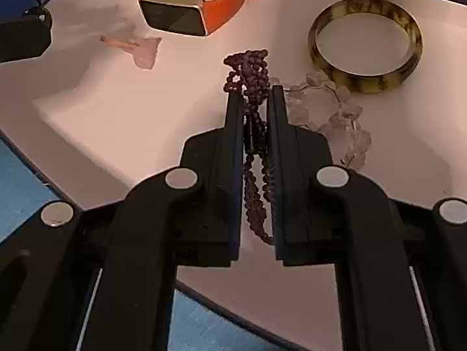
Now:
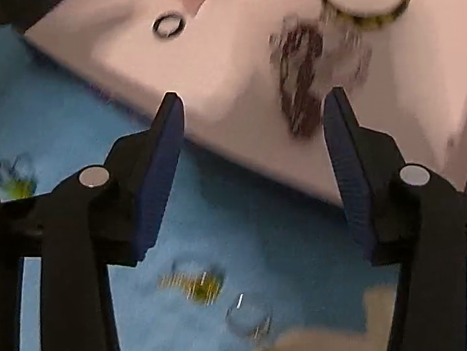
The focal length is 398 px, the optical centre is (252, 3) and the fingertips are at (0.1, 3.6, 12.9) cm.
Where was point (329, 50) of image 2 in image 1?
[317, 123]
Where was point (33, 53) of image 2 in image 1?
out of view
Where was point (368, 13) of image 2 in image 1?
[369, 72]
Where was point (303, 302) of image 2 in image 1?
out of view
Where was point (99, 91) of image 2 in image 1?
[29, 164]
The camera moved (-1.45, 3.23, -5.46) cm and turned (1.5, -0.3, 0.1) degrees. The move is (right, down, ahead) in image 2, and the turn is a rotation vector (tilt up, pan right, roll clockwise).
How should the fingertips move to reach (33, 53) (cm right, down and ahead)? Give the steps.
Same point in image 1: out of view, so can't triangulate
Depth ≈ 26.0 cm
Right of the camera ≈ -16.1 cm
Down from the camera ≈ 3.7 cm
From the fingertips = (right, down, depth) - fingertips = (-16.1, 3.7, 26.0) - (0.1, 3.6, 12.9) = (-16.2, 0.1, 13.1) cm
If I closed now, would that point be between the fingertips? no
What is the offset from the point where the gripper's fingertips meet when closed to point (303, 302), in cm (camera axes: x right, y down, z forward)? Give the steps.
Same point in image 1: out of view, so can't triangulate
Depth ≈ 13.0 cm
Right of the camera ≈ 2.1 cm
Down from the camera ≈ 12.4 cm
From the fingertips = (right, down, depth) - fingertips = (2.1, 12.4, 13.0) - (0.1, 3.6, 12.9) = (2.0, 8.8, 0.1) cm
If I closed now, would that point be between the fingertips? no
